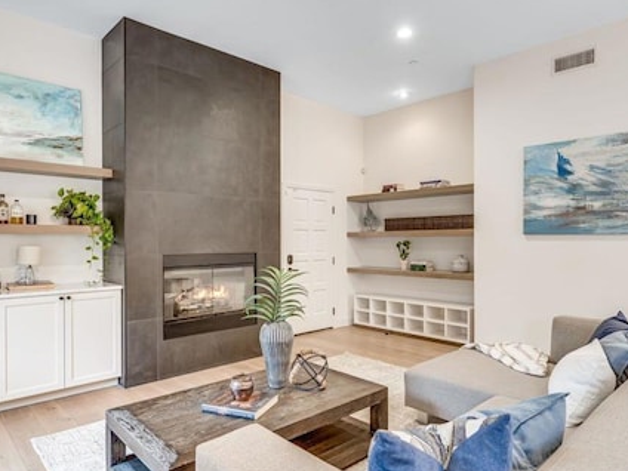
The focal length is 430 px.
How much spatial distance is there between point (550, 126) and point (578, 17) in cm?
94

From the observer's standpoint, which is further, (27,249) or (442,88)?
(442,88)

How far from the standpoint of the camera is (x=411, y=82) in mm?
5190

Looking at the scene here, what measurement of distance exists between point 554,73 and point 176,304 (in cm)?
423

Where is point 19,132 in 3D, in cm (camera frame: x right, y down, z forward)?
(-246, -86, 362)

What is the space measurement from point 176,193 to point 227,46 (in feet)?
5.10

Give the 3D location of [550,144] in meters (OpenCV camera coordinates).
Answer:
(2.26, -0.87, 4.11)

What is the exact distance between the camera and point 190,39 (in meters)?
4.10

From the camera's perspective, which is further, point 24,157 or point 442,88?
point 442,88

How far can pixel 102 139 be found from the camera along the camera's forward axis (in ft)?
13.4

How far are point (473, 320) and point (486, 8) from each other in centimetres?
322

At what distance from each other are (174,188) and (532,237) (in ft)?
11.5

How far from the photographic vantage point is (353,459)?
2.43 metres

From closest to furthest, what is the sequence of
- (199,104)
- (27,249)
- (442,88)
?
(27,249) → (199,104) → (442,88)

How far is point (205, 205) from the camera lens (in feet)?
14.0

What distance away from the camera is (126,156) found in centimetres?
371

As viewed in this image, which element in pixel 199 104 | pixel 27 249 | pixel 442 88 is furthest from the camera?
pixel 442 88

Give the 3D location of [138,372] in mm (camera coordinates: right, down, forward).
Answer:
(-1542, 1205, 3786)

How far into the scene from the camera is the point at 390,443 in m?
0.96

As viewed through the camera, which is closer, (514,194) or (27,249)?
(27,249)

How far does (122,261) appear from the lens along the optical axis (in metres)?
3.76

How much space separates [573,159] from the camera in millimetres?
3962

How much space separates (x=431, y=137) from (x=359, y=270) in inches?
82.9
